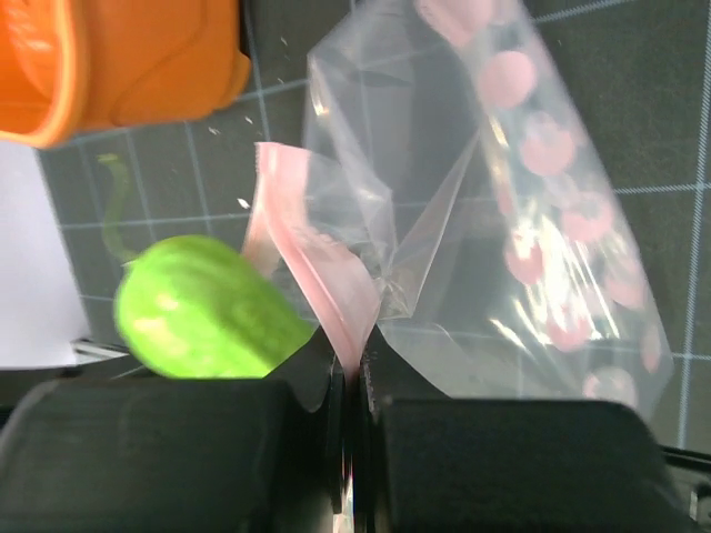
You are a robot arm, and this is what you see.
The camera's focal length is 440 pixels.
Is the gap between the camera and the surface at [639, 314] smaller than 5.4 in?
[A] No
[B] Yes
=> A
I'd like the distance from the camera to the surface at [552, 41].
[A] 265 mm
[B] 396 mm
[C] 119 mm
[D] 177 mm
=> A
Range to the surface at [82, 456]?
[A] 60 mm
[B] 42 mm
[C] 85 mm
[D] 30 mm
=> D
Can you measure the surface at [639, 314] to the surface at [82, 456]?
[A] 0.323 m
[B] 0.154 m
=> A
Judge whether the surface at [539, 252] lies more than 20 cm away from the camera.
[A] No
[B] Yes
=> B
